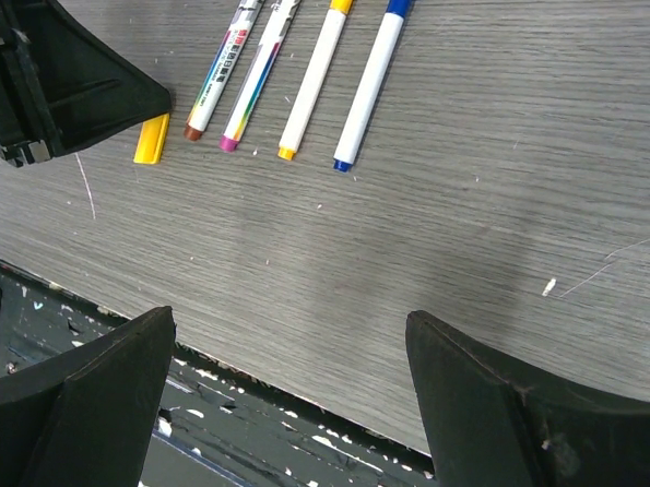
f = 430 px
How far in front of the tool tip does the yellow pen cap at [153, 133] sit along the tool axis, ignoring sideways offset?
14.9 cm.
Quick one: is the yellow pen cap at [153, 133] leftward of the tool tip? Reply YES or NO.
YES.
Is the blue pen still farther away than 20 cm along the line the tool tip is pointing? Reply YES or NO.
NO.
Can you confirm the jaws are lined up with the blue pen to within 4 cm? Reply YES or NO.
NO.
